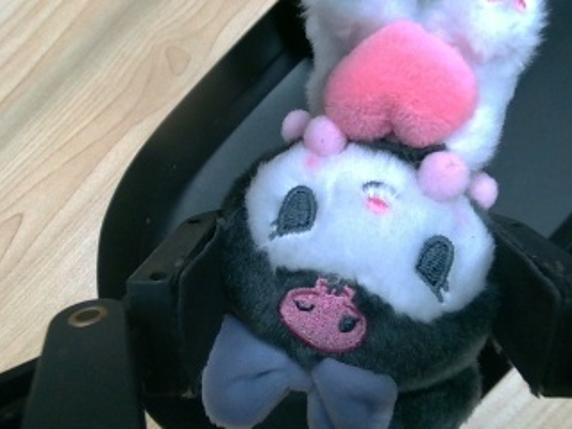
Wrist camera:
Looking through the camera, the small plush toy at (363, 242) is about 2.7 in away.
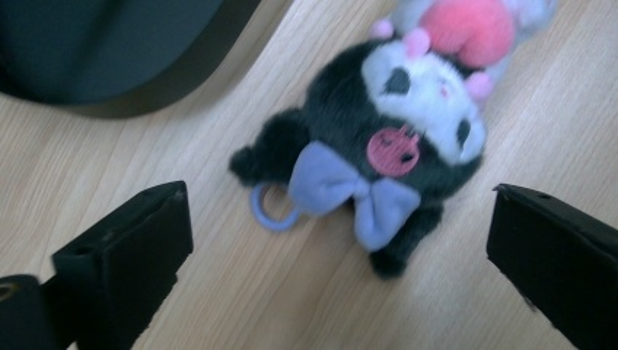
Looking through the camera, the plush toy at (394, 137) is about 4.3 in away.
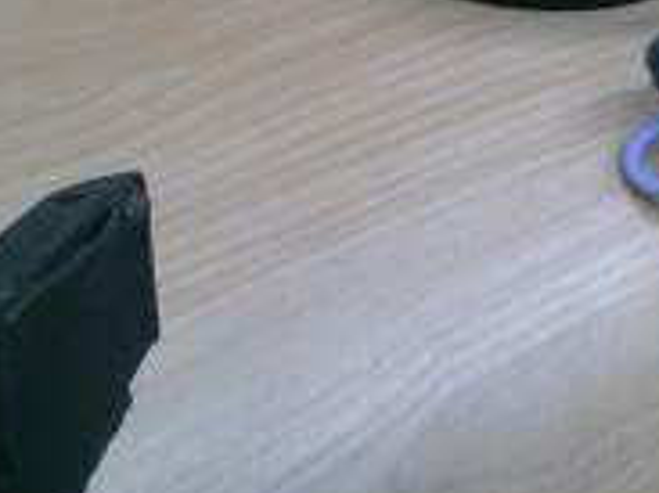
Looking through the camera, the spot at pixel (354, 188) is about 7.6 in away.
